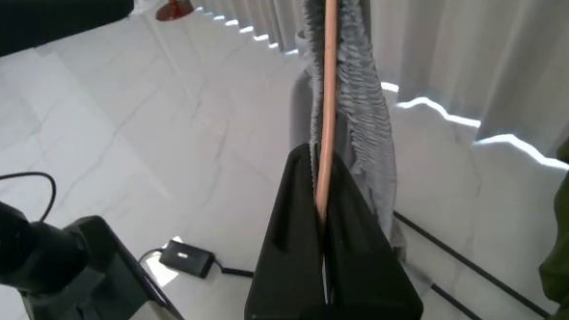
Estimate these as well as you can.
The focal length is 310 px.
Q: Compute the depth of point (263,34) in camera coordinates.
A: about 7.3 ft
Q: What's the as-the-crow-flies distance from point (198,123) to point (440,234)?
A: about 4.4 ft
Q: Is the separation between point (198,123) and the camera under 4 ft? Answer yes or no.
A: no
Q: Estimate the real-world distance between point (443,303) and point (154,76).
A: about 7.1 ft
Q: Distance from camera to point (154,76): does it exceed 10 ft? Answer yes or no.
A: no
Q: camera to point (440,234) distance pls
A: about 3.7 ft
